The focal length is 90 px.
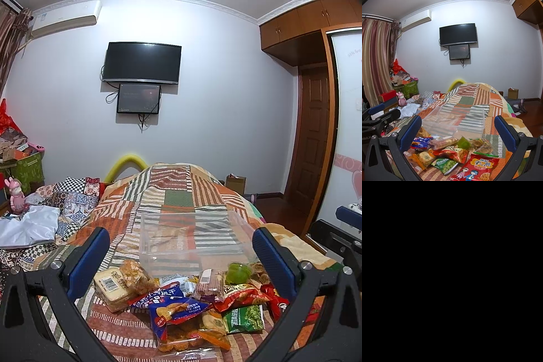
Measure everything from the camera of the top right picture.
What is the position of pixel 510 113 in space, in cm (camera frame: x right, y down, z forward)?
(40.6, 16.2, 48.7)

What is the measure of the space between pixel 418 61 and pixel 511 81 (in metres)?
2.13

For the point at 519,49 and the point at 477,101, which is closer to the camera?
the point at 477,101

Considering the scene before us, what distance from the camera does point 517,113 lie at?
1232mm

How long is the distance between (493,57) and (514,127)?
1.51 meters

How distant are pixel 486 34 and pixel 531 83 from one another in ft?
4.95

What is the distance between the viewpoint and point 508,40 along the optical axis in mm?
1270

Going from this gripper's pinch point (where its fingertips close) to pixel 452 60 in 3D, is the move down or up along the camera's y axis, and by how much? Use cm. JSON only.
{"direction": "up", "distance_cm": 64.3}

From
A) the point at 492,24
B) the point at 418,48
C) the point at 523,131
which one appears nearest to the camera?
the point at 523,131

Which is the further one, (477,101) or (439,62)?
(439,62)

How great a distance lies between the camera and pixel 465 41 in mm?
1440

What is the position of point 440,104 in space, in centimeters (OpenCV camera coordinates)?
(-9.0, 10.7, 64.3)

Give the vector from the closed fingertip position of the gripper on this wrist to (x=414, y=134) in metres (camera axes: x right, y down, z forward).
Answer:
(-0.054, 0.012, -0.043)

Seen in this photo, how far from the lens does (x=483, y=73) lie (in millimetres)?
1616

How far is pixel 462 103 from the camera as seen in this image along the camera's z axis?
0.63 meters

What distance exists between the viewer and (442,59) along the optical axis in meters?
1.71

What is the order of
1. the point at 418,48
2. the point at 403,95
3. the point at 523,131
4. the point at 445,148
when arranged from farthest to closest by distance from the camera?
the point at 418,48
the point at 403,95
the point at 523,131
the point at 445,148

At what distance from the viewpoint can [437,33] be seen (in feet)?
5.11

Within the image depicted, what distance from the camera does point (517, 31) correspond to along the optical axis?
113.6 centimetres

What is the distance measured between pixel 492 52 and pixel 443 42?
3.221 feet

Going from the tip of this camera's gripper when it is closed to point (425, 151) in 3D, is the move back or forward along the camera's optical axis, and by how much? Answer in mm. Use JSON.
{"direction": "forward", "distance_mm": 78}

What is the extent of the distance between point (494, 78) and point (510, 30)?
3.899ft

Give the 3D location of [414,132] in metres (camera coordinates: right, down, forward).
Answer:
(-0.045, 0.048, 0.084)

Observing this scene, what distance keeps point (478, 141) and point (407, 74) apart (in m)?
2.15

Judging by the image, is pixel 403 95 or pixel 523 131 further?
pixel 403 95

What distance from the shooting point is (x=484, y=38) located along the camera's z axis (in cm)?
139.4

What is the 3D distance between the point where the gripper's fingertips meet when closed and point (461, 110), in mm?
434
